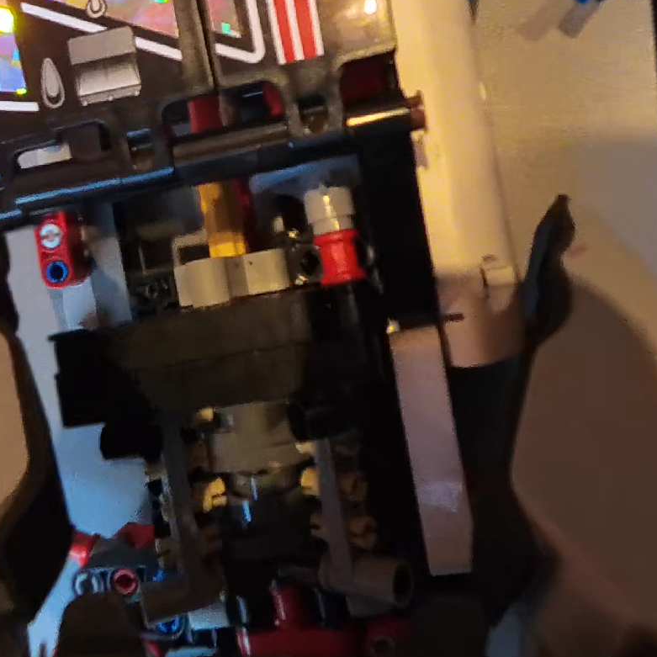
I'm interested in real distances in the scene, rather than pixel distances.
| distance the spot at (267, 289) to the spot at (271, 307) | 0.5 centimeters |
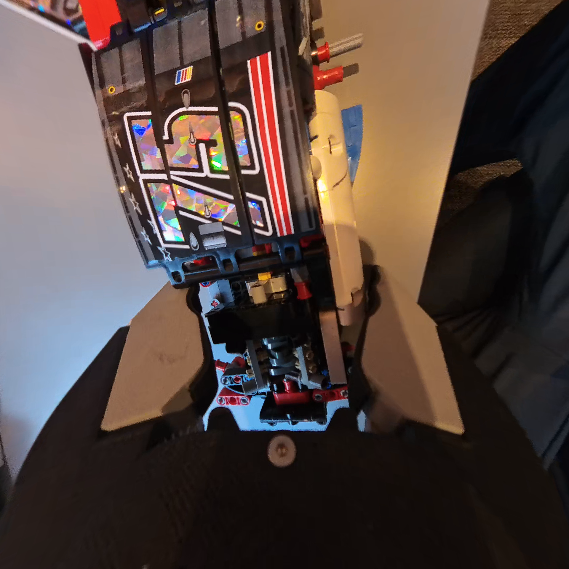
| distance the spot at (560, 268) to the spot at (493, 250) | 6.8 centimeters |
